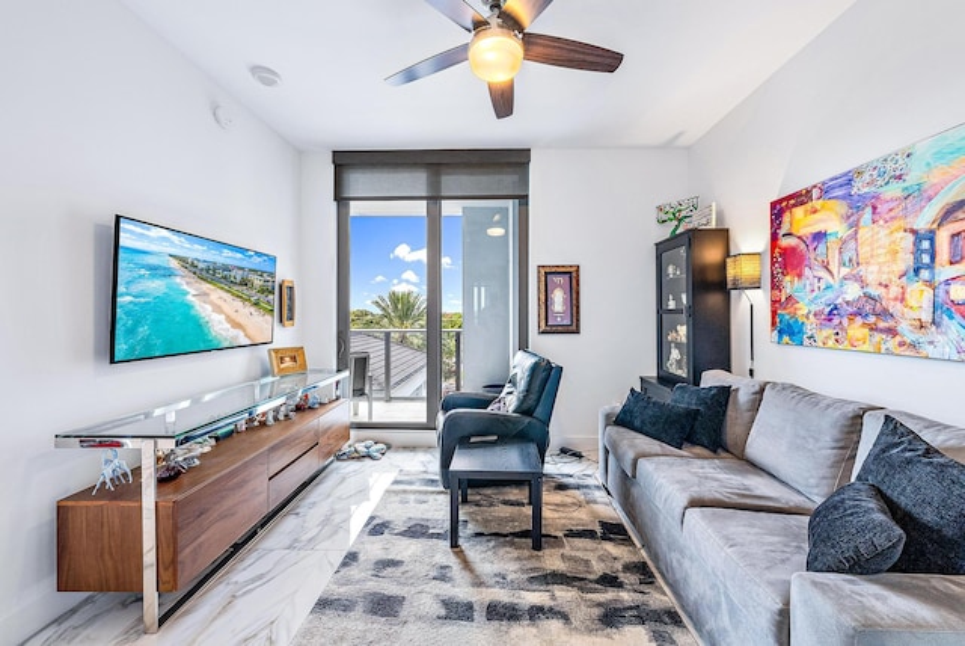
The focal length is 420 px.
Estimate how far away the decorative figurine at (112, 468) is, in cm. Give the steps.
Edge pixels: (112, 449), (112, 490)
True span ≈ 18.2 cm
Apparent span = 490 - 449 = 41 px
Distance = focal length × true span / apparent span = 420 × 18.2 / 41 = 186.4 cm
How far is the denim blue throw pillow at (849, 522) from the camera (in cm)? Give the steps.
Edge pixels: (807, 534), (905, 534)
True span ≈ 27.4 cm
Apparent span = 905 - 807 = 98 px
Distance = focal length × true span / apparent span = 420 × 27.4 / 98 = 117.4 cm
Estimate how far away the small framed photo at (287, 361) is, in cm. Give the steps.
Edge pixels: (269, 360), (306, 360)
True span ≈ 31.2 cm
Apparent span = 306 - 269 = 37 px
Distance = focal length × true span / apparent span = 420 × 31.2 / 37 = 354.2 cm
